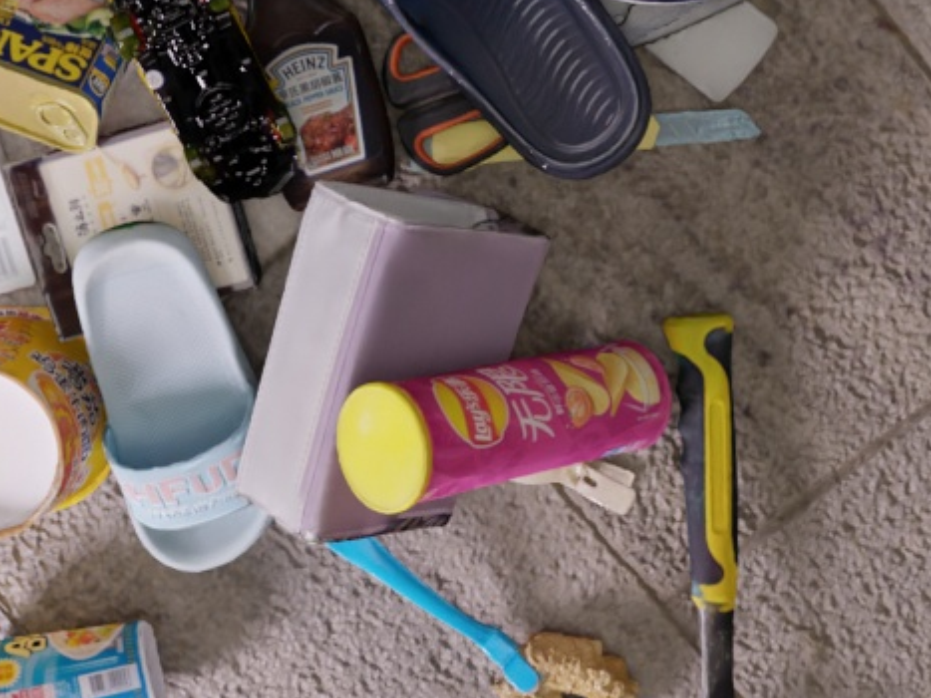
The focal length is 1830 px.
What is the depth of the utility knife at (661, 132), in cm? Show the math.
Edges: (412, 145), (743, 110)
Real size parallel to the image plane ≈ 20.1 cm
Size in pixels = √((743 - 412)² + (145 - 110)²) = 333 px
Distance from the camera = focal length × real size / size in pixels = 1830 × 20.1 / 333 = 110.5 cm
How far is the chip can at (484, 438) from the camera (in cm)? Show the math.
Edges: (336, 455), (673, 398)
Real size parallel to the image plane ≈ 19.6 cm
Size in pixels = √((673 - 336)² + (455 - 398)²) = 342 px
Distance from the camera = focal length × real size / size in pixels = 1830 × 19.6 / 342 = 104.9 cm
